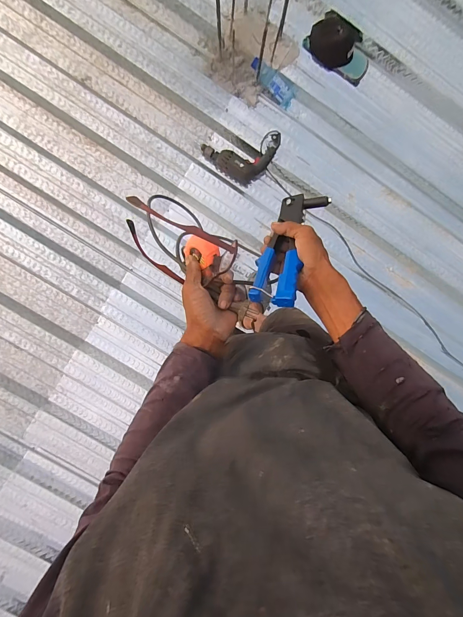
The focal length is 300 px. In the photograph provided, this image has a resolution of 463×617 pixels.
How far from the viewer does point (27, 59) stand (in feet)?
4.190

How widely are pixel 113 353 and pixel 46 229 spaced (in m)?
0.633

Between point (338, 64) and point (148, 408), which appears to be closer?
point (148, 408)

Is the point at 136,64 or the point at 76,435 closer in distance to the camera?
the point at 136,64

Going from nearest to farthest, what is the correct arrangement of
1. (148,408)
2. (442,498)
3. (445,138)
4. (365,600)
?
(365,600) → (442,498) → (148,408) → (445,138)

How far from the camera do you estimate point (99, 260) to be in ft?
4.590

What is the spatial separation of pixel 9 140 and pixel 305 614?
68.70 inches

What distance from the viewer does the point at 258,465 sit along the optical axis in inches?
9.79

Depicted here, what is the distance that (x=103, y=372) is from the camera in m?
1.405

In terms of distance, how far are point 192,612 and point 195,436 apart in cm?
16.7

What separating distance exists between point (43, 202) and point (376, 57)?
162.0 cm

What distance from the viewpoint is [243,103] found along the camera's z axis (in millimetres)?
1333

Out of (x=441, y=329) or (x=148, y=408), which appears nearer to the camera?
(x=148, y=408)

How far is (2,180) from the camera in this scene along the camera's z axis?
1.351 meters

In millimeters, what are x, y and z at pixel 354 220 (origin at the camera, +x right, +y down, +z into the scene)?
(579, -416, 1439)

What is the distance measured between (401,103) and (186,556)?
1.806m

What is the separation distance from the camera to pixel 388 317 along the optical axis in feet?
4.814

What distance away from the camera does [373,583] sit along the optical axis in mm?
154

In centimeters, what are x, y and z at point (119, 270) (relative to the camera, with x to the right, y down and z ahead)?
(-51.7, -17.6, 140.9)

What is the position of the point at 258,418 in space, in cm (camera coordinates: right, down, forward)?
(2.8, 11.6, 32.1)

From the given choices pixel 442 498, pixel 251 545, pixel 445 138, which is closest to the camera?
pixel 251 545

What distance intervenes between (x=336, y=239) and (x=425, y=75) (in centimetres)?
79.1

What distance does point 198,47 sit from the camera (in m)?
1.346
